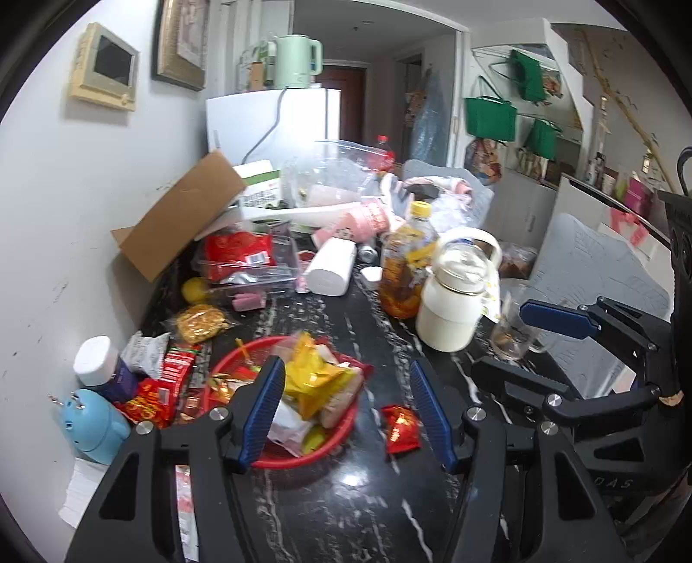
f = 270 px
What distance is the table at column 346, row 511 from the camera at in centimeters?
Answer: about 21.2 cm
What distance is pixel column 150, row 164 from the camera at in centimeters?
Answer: about 47.5 cm
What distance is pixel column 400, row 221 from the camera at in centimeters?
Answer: about 63.9 cm
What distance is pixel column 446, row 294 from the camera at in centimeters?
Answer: about 34.3 cm
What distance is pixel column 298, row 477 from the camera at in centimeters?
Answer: about 24.3 cm
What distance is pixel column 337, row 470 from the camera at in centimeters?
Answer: about 25.4 cm
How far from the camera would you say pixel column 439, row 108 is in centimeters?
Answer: about 168.9 cm
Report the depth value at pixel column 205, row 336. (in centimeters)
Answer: about 39.3 cm
